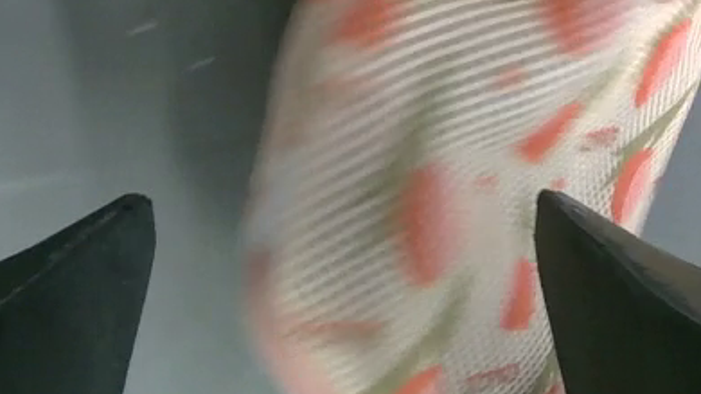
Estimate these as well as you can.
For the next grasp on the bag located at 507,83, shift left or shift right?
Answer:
Pretty sure it's right.
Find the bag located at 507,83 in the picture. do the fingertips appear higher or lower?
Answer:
In the picture, the fingertips appear lower than the bag located at 507,83.
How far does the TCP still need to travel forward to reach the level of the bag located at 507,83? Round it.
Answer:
About 4 cm, forward only.
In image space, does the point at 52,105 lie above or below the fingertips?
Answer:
The point at 52,105 appears above the fingertips in the photo.
